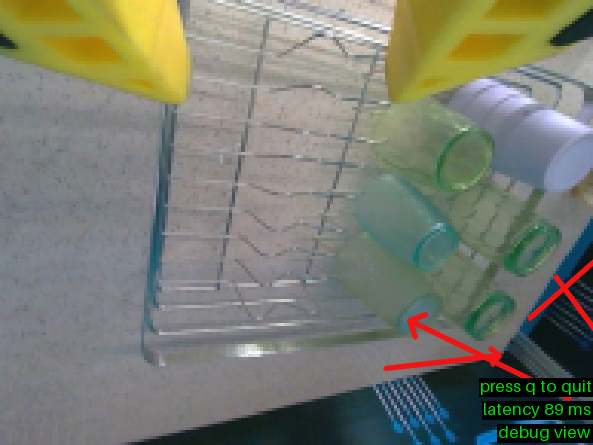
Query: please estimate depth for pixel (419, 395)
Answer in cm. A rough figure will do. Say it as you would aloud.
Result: seventy-one centimetres
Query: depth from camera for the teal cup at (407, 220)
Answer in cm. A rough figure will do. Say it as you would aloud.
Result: thirty-six centimetres
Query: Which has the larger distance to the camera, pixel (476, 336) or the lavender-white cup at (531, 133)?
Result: pixel (476, 336)
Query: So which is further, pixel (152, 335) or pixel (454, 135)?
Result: pixel (152, 335)
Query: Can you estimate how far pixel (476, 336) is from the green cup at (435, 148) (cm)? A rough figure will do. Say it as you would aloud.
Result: twenty-one centimetres
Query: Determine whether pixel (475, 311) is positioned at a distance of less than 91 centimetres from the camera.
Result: yes
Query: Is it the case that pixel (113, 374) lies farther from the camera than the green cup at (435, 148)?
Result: yes
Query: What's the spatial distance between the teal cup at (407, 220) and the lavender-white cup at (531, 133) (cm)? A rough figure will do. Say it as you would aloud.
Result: thirteen centimetres
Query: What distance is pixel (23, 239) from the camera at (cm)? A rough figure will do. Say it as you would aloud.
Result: thirty-three centimetres
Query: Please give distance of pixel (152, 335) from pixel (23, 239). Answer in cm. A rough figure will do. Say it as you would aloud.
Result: eighteen centimetres
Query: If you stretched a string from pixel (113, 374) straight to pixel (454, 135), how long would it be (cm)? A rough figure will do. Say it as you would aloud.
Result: forty-seven centimetres
